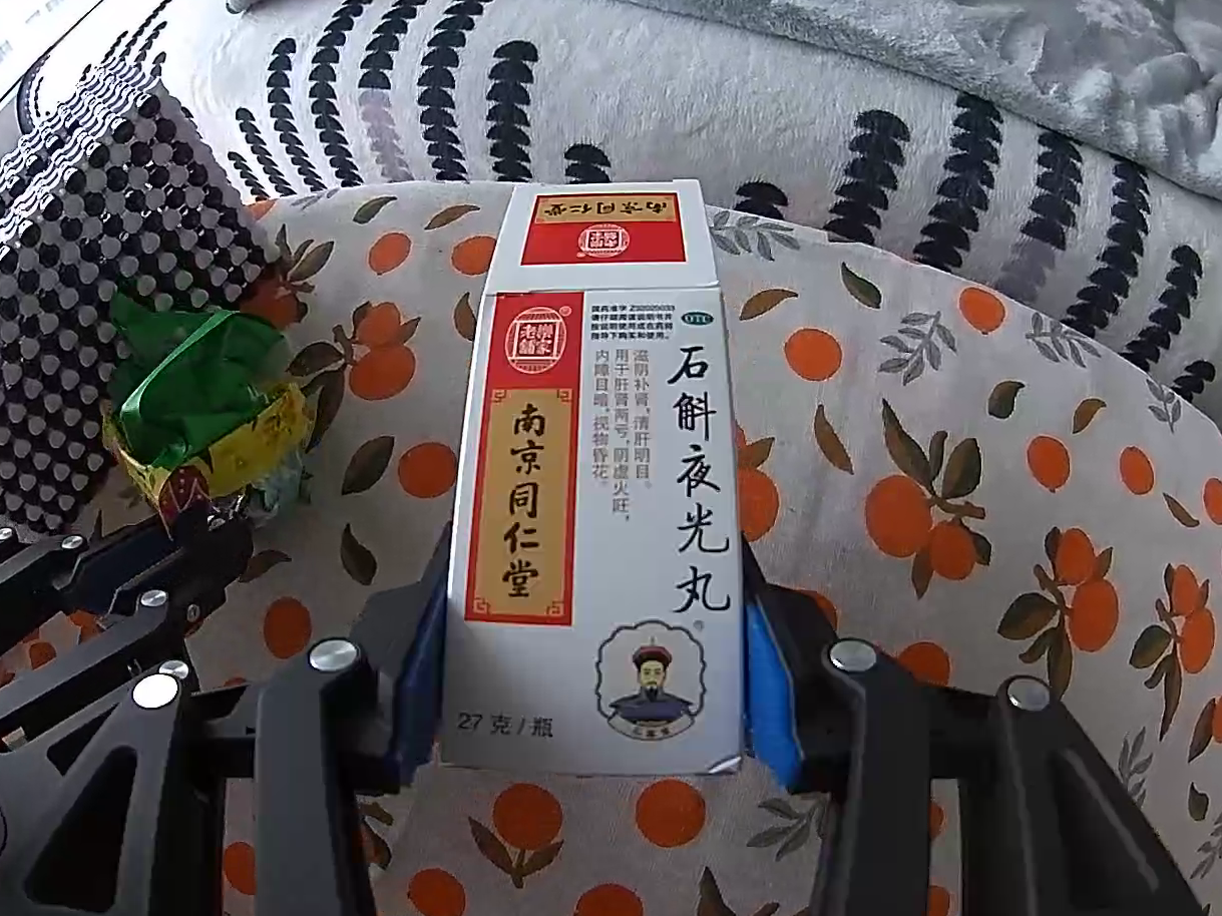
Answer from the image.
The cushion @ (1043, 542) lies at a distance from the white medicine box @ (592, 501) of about 0.17 m.
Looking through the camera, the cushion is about 0.16 m away.
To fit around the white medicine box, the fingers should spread 0.05 m.
